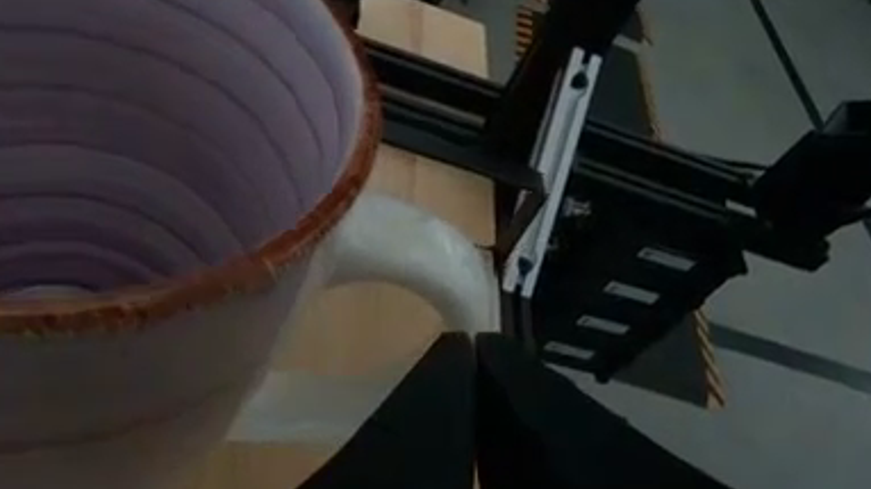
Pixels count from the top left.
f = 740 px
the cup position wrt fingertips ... Left 8.2 centimetres / up 3.4 centimetres / forward 4.1 centimetres.
